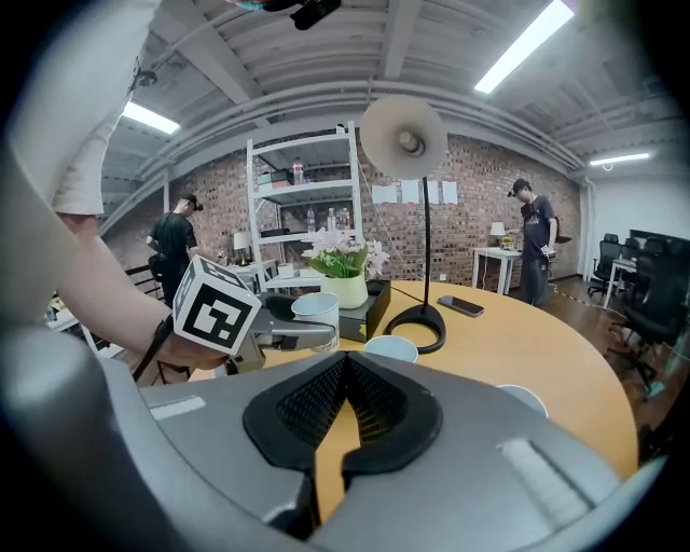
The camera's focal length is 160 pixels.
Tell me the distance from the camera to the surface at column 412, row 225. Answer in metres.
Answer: 1.86 m
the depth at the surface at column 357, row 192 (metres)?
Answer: 1.23 m
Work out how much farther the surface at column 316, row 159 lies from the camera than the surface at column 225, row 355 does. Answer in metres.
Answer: 1.39 m
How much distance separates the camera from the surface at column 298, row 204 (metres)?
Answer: 1.81 m
